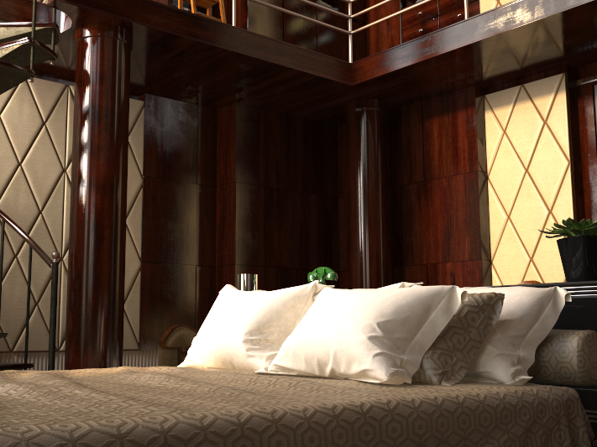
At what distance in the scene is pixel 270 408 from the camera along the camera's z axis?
4.31 ft

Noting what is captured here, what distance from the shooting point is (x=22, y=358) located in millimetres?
4517

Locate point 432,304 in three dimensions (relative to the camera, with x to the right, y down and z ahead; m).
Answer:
(0.35, 0.21, 1.96)

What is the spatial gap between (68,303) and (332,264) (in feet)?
8.45

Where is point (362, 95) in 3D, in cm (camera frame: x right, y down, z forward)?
(46, -93, 544)

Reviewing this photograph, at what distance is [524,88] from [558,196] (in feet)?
2.59

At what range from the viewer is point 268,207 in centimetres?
564

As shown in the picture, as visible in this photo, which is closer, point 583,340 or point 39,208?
point 583,340

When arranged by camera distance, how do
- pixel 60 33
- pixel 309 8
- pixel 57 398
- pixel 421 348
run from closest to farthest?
pixel 57 398 → pixel 421 348 → pixel 60 33 → pixel 309 8

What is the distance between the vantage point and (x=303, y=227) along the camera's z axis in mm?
5859

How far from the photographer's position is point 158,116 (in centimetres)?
535

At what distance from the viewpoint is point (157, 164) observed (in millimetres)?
5301

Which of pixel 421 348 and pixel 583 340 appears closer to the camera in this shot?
pixel 421 348

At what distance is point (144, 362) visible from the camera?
5.08 metres

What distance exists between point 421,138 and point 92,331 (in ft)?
9.43

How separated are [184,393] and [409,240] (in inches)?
164

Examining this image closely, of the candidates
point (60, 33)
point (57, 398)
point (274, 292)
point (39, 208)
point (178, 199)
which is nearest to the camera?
point (57, 398)

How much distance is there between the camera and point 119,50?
4.12 m

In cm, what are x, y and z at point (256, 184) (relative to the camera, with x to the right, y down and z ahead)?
(-32, -30, 559)

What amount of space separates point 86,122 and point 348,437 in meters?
3.06

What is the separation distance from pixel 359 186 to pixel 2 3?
8.86 ft

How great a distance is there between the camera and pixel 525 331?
210 cm

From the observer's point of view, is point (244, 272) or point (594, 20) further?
point (244, 272)
